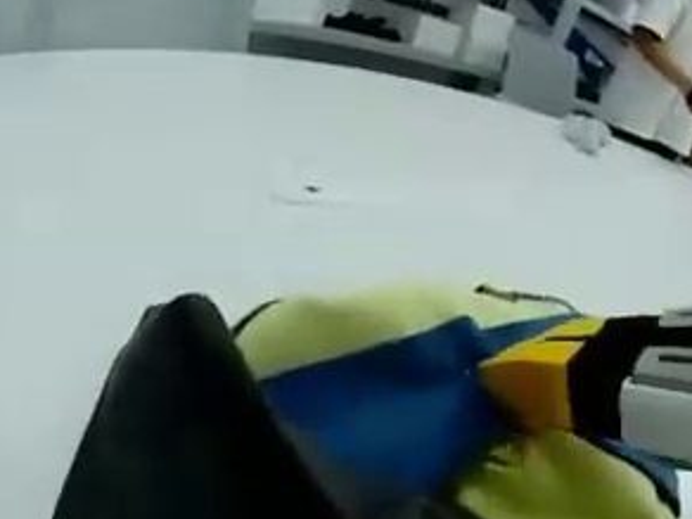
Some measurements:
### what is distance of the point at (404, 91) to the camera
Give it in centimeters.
Somewhere near 88.6 cm.

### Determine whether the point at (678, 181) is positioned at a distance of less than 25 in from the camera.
no

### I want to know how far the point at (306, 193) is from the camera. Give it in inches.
I'd say 15.9 in.

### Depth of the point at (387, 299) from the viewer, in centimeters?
Depth: 18.5 cm.

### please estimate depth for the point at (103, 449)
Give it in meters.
It's 0.135 m away.

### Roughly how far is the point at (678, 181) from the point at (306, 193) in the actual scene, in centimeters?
About 114.3 cm, straight-line.

